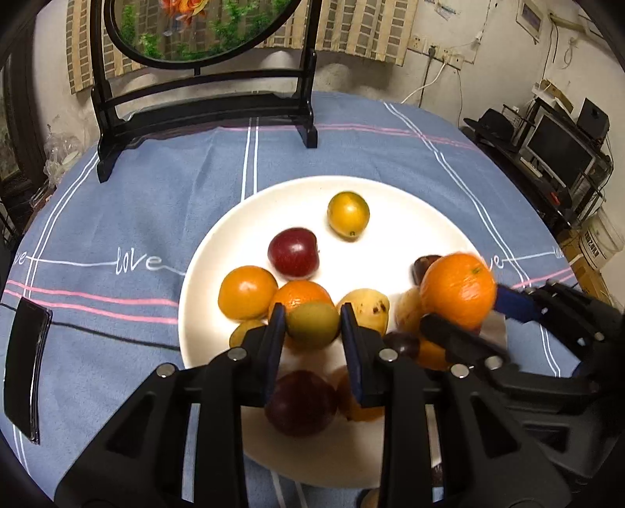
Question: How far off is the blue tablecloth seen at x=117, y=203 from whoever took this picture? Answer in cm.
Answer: 22.3 centimeters

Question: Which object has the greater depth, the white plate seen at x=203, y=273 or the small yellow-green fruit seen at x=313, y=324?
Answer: The white plate

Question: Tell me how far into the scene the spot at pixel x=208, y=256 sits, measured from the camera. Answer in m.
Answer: 0.165 meters

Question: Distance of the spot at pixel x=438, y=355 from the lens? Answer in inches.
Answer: 5.0 inches

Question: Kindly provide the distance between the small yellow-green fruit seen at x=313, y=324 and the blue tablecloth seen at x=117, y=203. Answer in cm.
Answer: 28.5 centimeters

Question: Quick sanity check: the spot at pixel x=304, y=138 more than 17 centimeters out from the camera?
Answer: Yep

